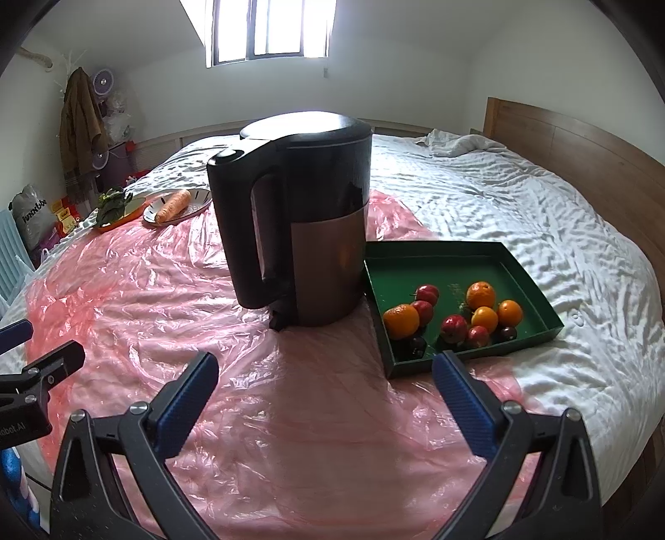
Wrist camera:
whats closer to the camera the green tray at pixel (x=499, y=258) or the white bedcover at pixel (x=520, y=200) It looks like the green tray is nearer.
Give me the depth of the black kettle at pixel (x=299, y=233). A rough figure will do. Estimated at 23 centimeters.
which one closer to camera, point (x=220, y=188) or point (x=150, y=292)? That's point (x=220, y=188).
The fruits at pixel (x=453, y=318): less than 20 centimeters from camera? no
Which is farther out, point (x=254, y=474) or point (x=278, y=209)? The more distant is point (x=278, y=209).
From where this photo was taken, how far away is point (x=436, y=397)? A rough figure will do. 22 centimeters, roughly.
